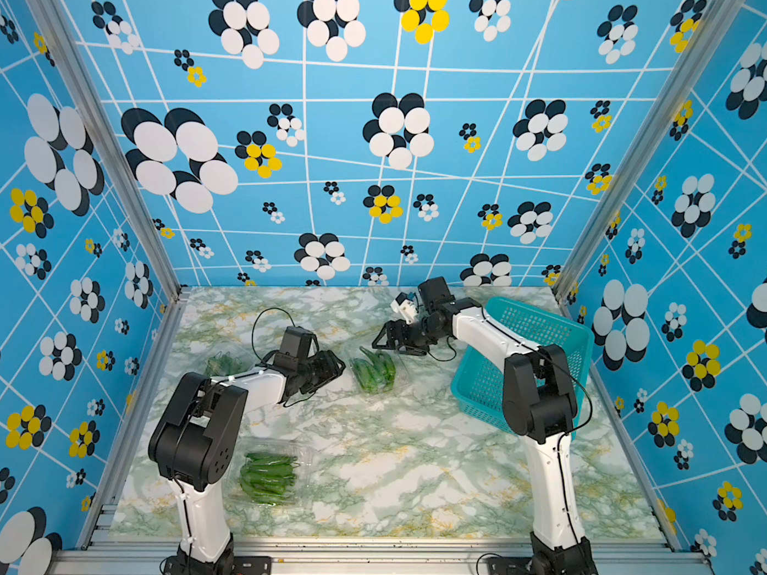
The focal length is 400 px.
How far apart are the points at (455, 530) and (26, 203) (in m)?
0.993
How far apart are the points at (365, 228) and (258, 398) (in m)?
0.634
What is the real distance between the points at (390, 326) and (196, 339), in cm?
54.7
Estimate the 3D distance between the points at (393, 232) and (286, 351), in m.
0.505
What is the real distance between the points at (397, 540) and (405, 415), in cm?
27.2
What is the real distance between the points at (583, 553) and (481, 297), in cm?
73.9
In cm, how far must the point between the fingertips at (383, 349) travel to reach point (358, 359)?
7.2
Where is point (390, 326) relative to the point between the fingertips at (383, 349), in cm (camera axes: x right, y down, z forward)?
0.8, -5.8, -8.2
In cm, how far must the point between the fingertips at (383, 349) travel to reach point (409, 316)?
11.2
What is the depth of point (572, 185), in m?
1.002
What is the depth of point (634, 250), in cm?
96.2
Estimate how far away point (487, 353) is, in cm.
70.3
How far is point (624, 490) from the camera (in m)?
0.854
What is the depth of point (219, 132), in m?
0.908
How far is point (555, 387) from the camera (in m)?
0.632
